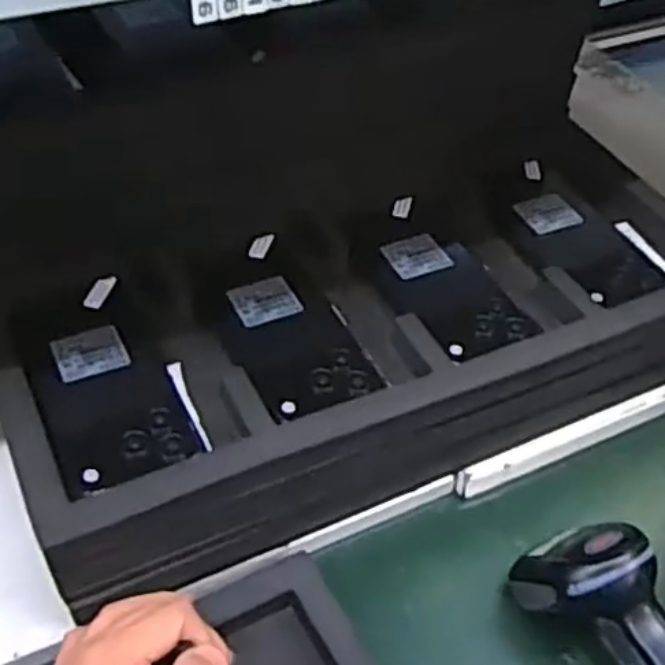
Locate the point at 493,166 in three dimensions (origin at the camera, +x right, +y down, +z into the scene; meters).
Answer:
(0.121, -0.125, 0.655)

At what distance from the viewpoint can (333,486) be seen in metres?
0.497

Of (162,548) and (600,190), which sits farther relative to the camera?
(600,190)

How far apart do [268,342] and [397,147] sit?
0.203 metres

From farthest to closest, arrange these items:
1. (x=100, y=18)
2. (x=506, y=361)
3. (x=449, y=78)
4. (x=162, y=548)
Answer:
1. (x=449, y=78)
2. (x=100, y=18)
3. (x=506, y=361)
4. (x=162, y=548)

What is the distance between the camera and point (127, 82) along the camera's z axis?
1.945ft

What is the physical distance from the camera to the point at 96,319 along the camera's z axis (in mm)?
541

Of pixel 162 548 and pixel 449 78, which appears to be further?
pixel 449 78

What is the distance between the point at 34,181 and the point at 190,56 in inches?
5.36

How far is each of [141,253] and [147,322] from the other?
0.060 m

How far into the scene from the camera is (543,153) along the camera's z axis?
2.250 ft

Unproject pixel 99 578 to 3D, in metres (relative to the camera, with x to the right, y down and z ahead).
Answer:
(-0.126, 0.132, 0.461)

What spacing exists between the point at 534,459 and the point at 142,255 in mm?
301

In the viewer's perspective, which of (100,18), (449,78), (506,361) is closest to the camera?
(506,361)

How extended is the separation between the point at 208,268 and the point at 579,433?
28.3 centimetres

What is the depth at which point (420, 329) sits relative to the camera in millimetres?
530

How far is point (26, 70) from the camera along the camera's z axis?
582 millimetres

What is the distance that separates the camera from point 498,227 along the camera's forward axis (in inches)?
25.02

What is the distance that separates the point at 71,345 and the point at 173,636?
0.195 m

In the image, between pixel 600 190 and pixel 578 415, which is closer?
pixel 578 415

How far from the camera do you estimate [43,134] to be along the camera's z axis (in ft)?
1.897

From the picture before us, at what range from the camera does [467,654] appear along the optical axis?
1.685ft

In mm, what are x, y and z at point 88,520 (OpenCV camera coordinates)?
(-123, 95, 431)
